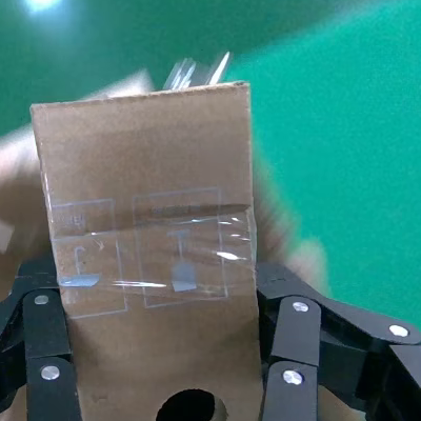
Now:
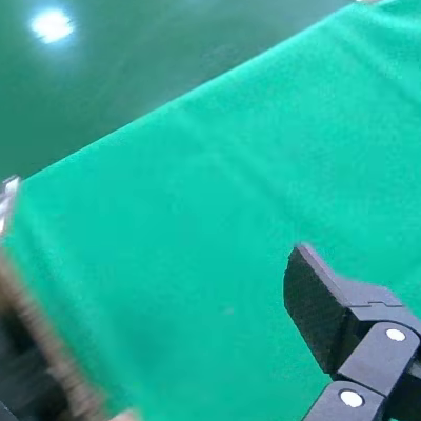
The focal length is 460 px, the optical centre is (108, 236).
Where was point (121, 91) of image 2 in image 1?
[273, 21]
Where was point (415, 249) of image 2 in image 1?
out of view
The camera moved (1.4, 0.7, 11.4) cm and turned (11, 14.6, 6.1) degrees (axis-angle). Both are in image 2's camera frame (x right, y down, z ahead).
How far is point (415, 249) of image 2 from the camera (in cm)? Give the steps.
Same point in image 1: out of view, so can't triangulate
Depth by eye ≈ 55.0 cm
